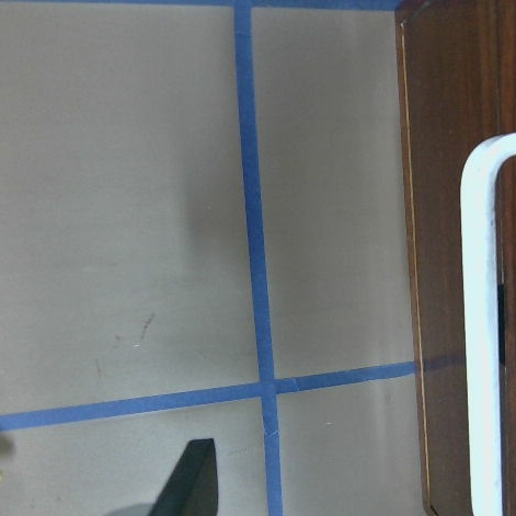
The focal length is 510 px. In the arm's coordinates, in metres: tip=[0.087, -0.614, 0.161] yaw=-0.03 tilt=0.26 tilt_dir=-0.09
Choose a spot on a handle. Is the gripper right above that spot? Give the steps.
Handle: pixel (477, 194)
Where the gripper would land: (280, 323)
Offset right in the picture ≈ 0.060 m
Offset up in the picture ≈ 0.079 m
Picture right, in the arm's axes = (cos(yaw), sin(yaw)) = (cos(-0.03), sin(-0.03)) = (1.000, -0.030)
Picture up, in the arm's axes = (-sin(yaw), cos(yaw)) = (0.030, 1.000)
Move = offset right · picture right + offset up · picture up = 0.060 · (1.000, -0.030) + 0.079 · (0.030, 1.000) = (0.062, 0.077) m
Target = tip + move = (0.087, -0.614) + (0.062, 0.077) = (0.149, -0.537) m
Length of the move = √(0.062² + 0.077²) = 0.099 m
Lined up (within 0.02 m)? 0.099 ≥ 0.02, so no
